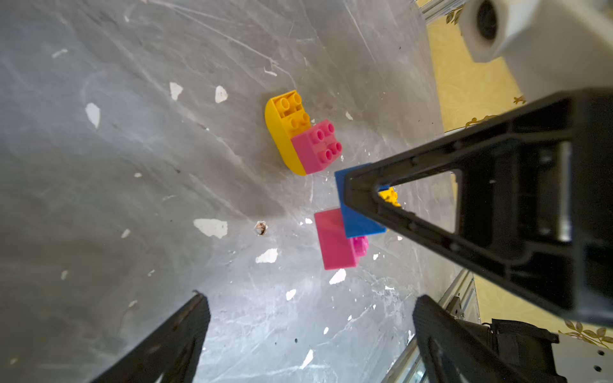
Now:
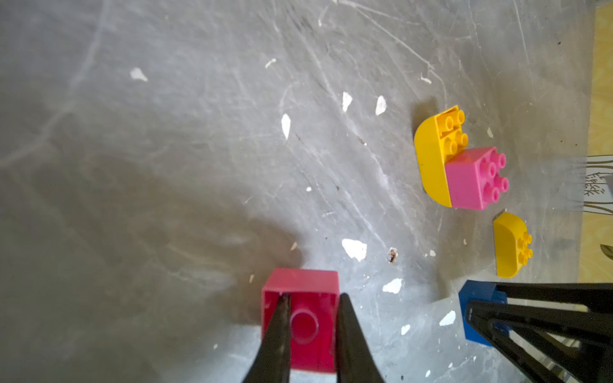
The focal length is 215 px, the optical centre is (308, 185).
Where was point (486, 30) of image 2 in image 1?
[327, 35]
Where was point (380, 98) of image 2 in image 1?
[219, 87]
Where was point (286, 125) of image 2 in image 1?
[93, 114]
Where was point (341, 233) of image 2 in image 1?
[190, 214]
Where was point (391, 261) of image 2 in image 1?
[261, 234]
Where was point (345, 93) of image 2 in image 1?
[172, 83]
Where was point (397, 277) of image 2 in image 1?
[272, 248]
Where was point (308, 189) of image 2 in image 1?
[137, 175]
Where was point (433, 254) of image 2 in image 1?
[309, 221]
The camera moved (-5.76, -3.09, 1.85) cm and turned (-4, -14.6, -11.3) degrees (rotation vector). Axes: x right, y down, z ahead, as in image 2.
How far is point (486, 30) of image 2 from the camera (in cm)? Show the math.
Same point in image 1: (327, 35)
Lens distortion: small, but non-square pixels can throw off triangulation
Depth ≈ 21.9 cm
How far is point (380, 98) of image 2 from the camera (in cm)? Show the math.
Same point in image 1: (219, 87)
Lens distortion: small
With the camera's turn undone = (219, 87) rotated by (4, 14.6, 11.3) degrees = (297, 65)
Disparity in x = 297 − 380 = -83 px
Pixels from centre = 297 − 308 = -11 px
Depth = (focal length × move right − pixels from centre × move ahead) / disparity = (215 × (-5.76) − (-11) × 1.85) / (-83) = (-1238.4 − (-20.35)) / (-83) = -1218.05 / (-83) = 14.7 cm
